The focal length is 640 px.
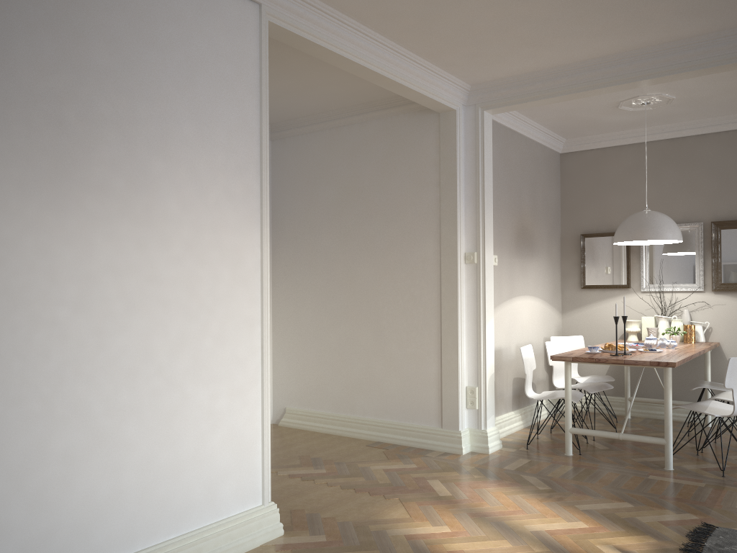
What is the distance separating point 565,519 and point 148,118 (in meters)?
2.87

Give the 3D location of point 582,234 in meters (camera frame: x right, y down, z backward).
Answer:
(2.19, -0.53, -6.51)

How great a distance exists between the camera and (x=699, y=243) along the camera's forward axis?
19.4 ft

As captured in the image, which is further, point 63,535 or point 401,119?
point 401,119

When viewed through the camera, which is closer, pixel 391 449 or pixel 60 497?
pixel 60 497

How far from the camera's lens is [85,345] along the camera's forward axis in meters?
2.44

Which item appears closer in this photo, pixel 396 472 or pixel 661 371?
pixel 396 472

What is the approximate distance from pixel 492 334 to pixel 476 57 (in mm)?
2040

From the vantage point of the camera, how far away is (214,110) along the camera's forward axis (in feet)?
9.70

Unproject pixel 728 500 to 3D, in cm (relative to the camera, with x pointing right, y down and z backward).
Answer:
(210, 124, -371)

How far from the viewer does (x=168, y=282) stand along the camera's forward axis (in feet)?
8.99

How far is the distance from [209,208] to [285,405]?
3.32 m

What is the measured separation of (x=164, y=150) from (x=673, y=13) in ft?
9.51

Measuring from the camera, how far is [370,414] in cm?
534

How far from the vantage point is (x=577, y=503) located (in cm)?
367

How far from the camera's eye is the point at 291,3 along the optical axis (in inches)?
131

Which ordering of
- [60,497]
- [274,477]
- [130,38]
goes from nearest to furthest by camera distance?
[60,497] < [130,38] < [274,477]

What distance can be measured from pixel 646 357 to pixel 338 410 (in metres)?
2.52

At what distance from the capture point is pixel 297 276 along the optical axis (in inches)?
230

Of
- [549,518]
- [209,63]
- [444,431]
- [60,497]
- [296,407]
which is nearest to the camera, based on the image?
[60,497]

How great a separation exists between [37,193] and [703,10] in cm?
353

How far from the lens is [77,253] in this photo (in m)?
2.41

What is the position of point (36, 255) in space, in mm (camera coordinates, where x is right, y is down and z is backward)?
(-1192, -110, -2290)
